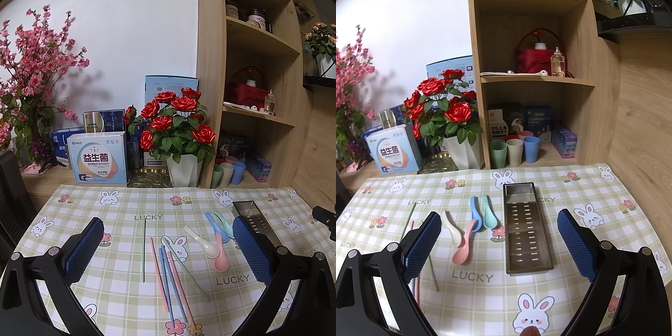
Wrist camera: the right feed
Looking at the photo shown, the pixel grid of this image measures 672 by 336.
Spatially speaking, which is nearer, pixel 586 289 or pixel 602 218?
pixel 586 289

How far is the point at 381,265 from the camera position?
0.161 feet

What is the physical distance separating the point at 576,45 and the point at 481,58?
0.415m

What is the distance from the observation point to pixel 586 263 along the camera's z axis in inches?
2.58

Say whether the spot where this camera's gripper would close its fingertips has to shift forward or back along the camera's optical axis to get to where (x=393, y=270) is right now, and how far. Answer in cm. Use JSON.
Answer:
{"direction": "back", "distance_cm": 8.0}

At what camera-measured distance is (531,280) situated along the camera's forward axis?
0.275 metres

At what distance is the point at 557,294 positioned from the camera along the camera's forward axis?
240 millimetres

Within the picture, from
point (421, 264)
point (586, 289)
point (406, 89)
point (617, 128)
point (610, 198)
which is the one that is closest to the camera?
point (421, 264)

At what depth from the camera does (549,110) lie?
2.588ft

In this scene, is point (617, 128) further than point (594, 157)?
No

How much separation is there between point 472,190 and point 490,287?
33.6 cm

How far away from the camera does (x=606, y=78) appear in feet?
1.430

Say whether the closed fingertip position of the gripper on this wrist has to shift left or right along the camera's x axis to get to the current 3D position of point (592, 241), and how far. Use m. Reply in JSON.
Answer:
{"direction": "right", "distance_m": 0.055}

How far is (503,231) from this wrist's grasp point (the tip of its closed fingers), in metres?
0.295

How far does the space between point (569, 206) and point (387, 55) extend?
4.010 ft

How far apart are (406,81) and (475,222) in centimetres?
88.2

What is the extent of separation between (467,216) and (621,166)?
0.617m

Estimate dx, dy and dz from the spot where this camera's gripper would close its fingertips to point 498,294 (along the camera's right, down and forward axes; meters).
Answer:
(-0.005, 0.220, 0.124)

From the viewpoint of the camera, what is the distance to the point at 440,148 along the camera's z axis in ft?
2.820

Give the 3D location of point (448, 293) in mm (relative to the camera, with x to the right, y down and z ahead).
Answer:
(-116, 268, 247)

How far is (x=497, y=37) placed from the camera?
0.610 metres

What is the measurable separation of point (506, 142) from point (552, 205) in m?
0.336

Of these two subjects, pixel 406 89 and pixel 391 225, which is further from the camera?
pixel 406 89

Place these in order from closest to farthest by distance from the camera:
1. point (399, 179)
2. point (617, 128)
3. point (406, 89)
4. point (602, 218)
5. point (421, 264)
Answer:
point (421, 264) < point (602, 218) < point (617, 128) < point (399, 179) < point (406, 89)

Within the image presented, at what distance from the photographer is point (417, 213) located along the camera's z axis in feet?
1.466

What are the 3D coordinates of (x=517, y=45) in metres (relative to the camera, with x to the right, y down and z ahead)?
(0.073, -0.626, 0.633)

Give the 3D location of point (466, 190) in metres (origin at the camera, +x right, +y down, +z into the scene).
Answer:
(-0.129, 0.077, 0.541)
